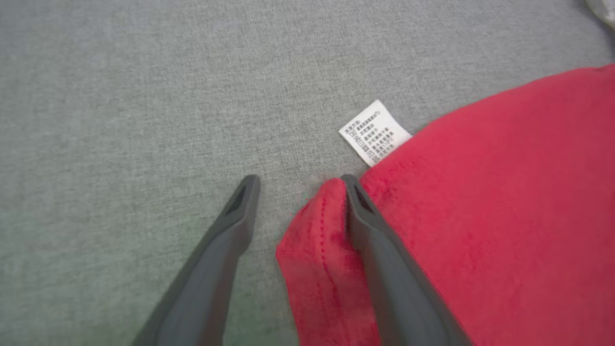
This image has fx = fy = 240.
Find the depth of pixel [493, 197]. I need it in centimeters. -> 11.1 centimeters
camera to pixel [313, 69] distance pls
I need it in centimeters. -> 12.8 centimeters
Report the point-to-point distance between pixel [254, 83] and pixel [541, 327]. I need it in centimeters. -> 16.9 centimeters
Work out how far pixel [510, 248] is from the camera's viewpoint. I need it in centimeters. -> 10.4 centimeters
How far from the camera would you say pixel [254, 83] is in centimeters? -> 12.3 centimeters
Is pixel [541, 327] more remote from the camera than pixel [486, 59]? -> no
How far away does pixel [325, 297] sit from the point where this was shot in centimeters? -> 9.0 centimeters
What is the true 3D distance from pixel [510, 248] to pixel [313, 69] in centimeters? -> 12.8 centimeters
